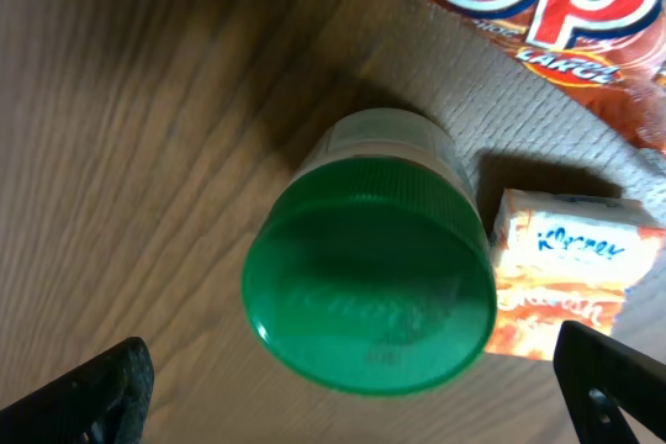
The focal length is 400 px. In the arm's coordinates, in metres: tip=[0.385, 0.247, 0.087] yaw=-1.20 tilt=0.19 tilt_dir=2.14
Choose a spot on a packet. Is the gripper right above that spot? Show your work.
Packet: at (620, 51)
Going straight down, the gripper lands at: (351, 333)
Offset right in the image ≈ 0.068 m
Offset up in the image ≈ 0.067 m
Image right, in the arm's axes = (cos(yaw), sin(yaw)) = (cos(-1.20), sin(-1.20)) = (0.362, -0.932)
Image up, in the arm's axes = (-sin(yaw), cos(yaw)) = (0.932, 0.362)
Move = offset right × image right + offset up × image up = 0.068 × (0.362, -0.932) + 0.067 × (0.932, 0.362) = (0.087, -0.039) m
Target = tip + move = (0.385, 0.247) + (0.087, -0.039) = (0.472, 0.208) m
Distance to move = √(0.087² + (-0.039)²) = 0.095 m
Lined up (within 0.02 m)? 0.095 ≥ 0.02, so no
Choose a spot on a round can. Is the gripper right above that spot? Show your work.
Round can: at (368, 289)
Going straight down, the gripper lands at: (351, 333)
Offset right in the image ≈ 0.004 m
Offset up in the image ≈ 0.015 m
Image right, in the arm's axes = (cos(yaw), sin(yaw)) = (cos(-1.20), sin(-1.20)) = (0.362, -0.932)
Image up, in the arm's axes = (-sin(yaw), cos(yaw)) = (0.932, 0.362)
Move = offset right × image right + offset up × image up = 0.004 × (0.362, -0.932) + 0.015 × (0.932, 0.362) = (0.015, 0.002) m
Target = tip + move = (0.385, 0.247) + (0.015, 0.002) = (0.400, 0.249) m
Distance to move = √(0.015² + 0.002²) = 0.015 m
Lined up (within 0.02 m)? 0.015 < 0.02, so yes
